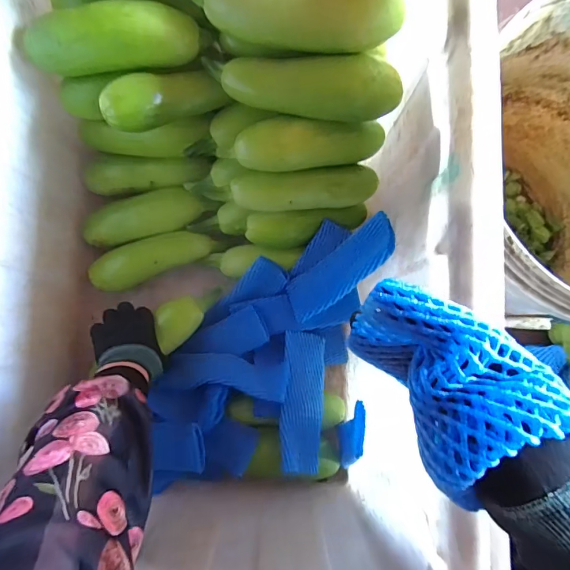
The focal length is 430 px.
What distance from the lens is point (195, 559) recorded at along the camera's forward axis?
1.368 feet

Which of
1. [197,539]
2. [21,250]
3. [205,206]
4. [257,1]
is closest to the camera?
[257,1]

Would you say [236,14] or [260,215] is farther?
[260,215]

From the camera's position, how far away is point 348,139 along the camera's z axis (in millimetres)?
503

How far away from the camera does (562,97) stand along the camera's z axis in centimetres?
54.1

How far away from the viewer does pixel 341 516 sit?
19.77 inches

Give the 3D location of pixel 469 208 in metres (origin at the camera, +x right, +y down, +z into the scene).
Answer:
(0.137, -0.057, 0.317)

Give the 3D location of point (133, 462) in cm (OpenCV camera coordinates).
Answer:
(-13.8, 16.3, 39.2)

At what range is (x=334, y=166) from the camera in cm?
53.0

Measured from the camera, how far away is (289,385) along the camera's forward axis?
571 millimetres

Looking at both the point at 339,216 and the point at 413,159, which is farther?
the point at 339,216

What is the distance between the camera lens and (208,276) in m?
0.666

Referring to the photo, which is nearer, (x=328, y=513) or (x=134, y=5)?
(x=134, y=5)

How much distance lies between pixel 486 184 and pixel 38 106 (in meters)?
0.522

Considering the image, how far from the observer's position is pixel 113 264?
596 mm

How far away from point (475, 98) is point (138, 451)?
0.418m

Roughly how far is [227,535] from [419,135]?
46.5 cm

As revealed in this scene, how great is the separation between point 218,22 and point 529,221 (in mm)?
527

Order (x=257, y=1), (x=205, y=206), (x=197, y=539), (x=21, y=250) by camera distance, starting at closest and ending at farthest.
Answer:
(x=257, y=1) → (x=197, y=539) → (x=21, y=250) → (x=205, y=206)

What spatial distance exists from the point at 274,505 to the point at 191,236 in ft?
1.267

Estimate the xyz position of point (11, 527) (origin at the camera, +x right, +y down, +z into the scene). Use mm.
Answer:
(-175, 155, 275)

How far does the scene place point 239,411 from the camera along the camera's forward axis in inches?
23.71
